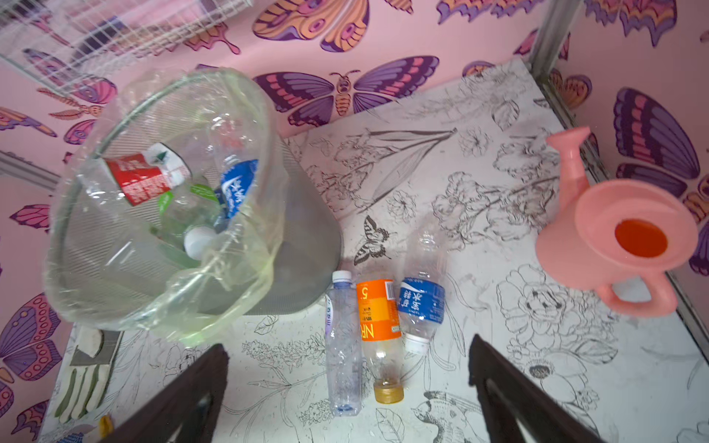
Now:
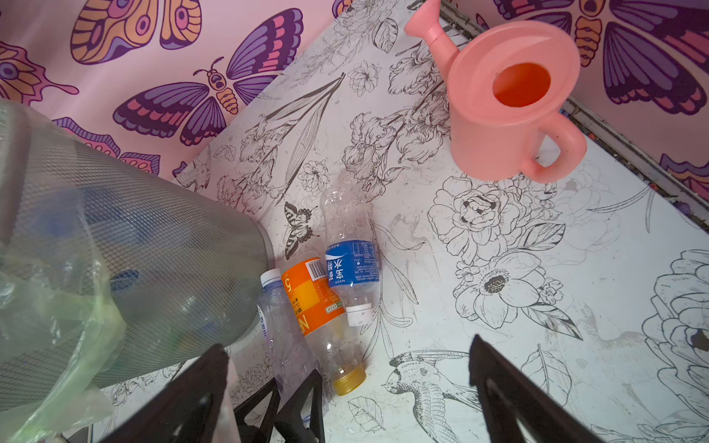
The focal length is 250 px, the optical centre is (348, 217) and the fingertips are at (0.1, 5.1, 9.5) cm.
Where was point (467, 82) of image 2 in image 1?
[596, 213]
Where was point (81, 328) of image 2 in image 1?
[256, 276]
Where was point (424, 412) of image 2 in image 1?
out of view
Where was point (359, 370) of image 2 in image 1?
[400, 389]
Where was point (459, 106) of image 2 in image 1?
[580, 227]
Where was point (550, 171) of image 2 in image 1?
[626, 306]
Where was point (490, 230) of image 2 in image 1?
[549, 325]
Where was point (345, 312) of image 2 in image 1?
[404, 337]
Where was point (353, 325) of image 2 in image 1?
[407, 350]
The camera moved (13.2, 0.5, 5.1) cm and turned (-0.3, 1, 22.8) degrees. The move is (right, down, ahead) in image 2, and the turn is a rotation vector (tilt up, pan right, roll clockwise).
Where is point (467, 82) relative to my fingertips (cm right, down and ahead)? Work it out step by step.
Same point in image 1: (596, 213)
Lens distortion: small
Corrected for the turn = (596, 213) rotated by (0.3, -1, -22.8) degrees = (567, 118)
Disparity in x = 567 - 467 = 100 px
Pixels from centre = 567 - 348 = 219 px
Depth = (focal length * move right - pixels from centre * move ahead) / disparity = (250 * 13.2 - 219 * 5.1) / 100 = (3300 - 1116.9) / 100 = 2183.1 / 100 = 21.8 cm
Right of the camera: about 10.4 cm
Down from the camera: about -11.0 cm
From the fingertips = (right, down, depth) - fingertips = (10.4, -11.0, 21.8) - (0.1, 5.1, 9.5) = (10.3, -16.1, 12.3) cm
Would the fingertips close on that exact spot? no
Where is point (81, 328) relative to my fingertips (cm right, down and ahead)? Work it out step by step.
Same point in image 1: (256, 276)
Lens distortion: small
Corrected for the turn = (256, 276) rotated by (0.3, -1, -22.8) degrees = (281, 307)
Disparity in x = 281 - 81 = 200 px
Pixels from centre = 281 - 348 = -67 px
Depth = (focal length * move right - pixels from centre * move ahead) / disparity = (250 * 13.2 - (-67) * 5.1) / 200 = (3300 - (-341.7)) / 200 = 3641.7 / 200 = 18.2 cm
Right of the camera: about -19.5 cm
Down from the camera: about 7.6 cm
From the fingertips = (right, down, depth) - fingertips = (-19.5, 7.6, 18.2) - (0.1, 5.1, 9.5) = (-19.6, 2.5, 8.7) cm
Would the fingertips close on that exact spot? no
